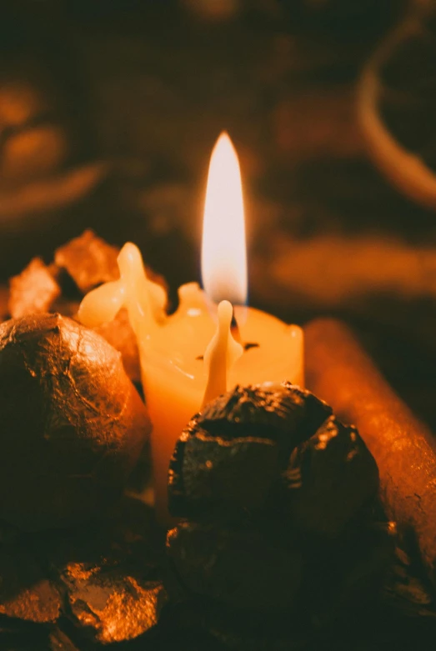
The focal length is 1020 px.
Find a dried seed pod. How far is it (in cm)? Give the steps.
Location: (240, 448)
Edge pixels: (170, 506), (308, 393)
Size in pixels = √((308 − 170)² + (506 − 393)²) = 178 px
True size ≈ 2.8 cm
Depth = focal length × true size ÷ size in pixels = 1020 × 2.8 ÷ 178 = 16.0 cm
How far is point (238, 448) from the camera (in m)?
0.156
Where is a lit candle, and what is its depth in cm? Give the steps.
Location: (198, 323)
Edge pixels: (162, 520), (225, 133)
Size in pixels = √((225 − 162)² + (520 − 133)²) = 392 px
True size ≈ 7.5 cm
Depth = focal length × true size ÷ size in pixels = 1020 × 7.5 ÷ 392 = 19.5 cm
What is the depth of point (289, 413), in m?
0.159
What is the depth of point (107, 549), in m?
0.178
